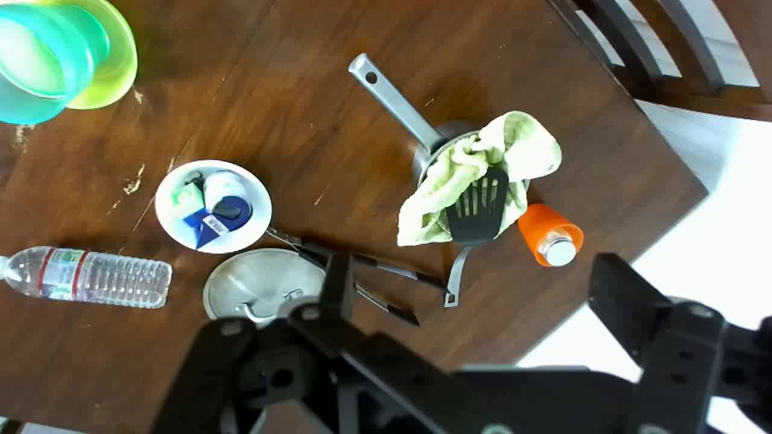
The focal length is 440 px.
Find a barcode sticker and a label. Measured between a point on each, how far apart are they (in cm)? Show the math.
Barcode sticker: pixel (216, 225), depth ≈ 54.1 cm
Label: pixel (60, 274), depth ≈ 53.5 cm
Difference across the image ≈ 19.4 cm
Depth difference = 54.1 − 53.5 = 0.6 cm
Straight-line distance = √(difference across the image² + depth difference²) = √(19.4² + 0.6²) = 19.4 cm
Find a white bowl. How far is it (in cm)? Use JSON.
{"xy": [260, 202], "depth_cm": 57.8}
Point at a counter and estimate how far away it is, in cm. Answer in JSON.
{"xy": [325, 156], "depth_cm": 59.5}
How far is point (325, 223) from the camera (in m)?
0.65
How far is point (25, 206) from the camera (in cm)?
54.4
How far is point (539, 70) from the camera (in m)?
0.59
